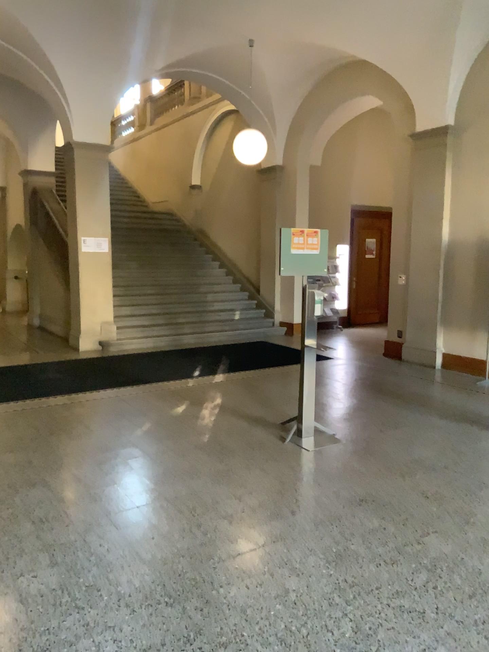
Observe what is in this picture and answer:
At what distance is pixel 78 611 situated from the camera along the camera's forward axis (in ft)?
7.86

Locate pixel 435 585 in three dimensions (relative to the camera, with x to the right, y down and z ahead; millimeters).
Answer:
(928, 1290, 2629)

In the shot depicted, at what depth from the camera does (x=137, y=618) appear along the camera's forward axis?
236 centimetres

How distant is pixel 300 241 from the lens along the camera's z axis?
457cm

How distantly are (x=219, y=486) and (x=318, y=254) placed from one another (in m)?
2.10

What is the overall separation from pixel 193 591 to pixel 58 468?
1.78m

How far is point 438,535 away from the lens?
10.2ft

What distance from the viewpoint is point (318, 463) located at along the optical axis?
162 inches

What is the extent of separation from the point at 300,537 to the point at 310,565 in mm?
273

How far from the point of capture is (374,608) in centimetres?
246

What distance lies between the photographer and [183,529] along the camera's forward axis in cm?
311

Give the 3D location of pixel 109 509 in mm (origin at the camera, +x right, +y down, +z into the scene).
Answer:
(-821, 1168, 3336)

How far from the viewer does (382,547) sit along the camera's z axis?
2959 mm

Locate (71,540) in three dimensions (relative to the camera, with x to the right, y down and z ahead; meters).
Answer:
(-0.94, 1.21, 2.98)

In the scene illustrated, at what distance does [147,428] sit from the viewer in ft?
16.1
